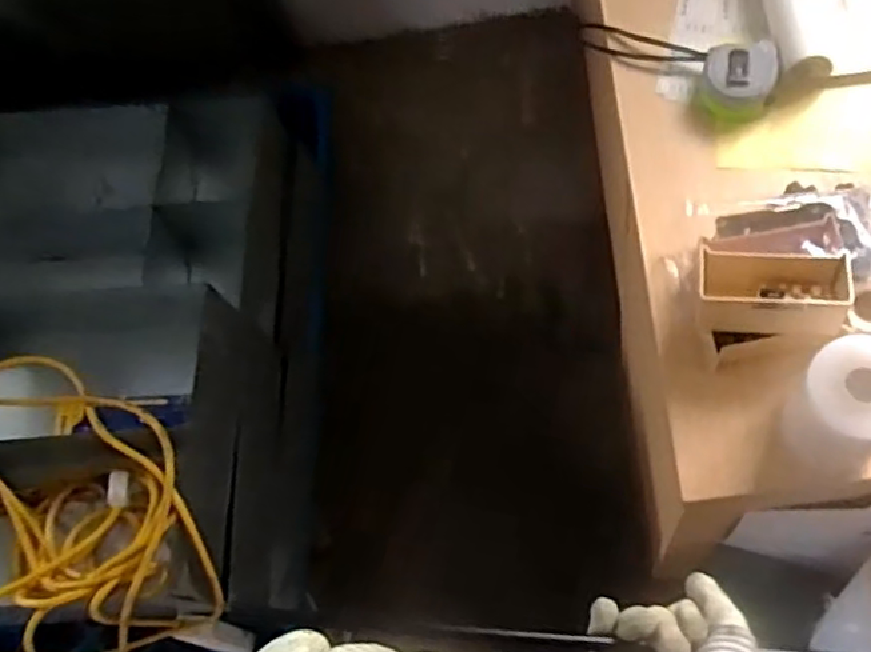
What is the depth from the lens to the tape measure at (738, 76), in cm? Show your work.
Edges: (698, 82), (778, 82)
Actual size across the line of sight ~ 7.1 cm
Size in the image = 778 - 698 = 80 px
Focal length ~ 820 px
Distance = focal length * actual size / size in the image = 820 * 7.1 / 80 = 72.8 cm
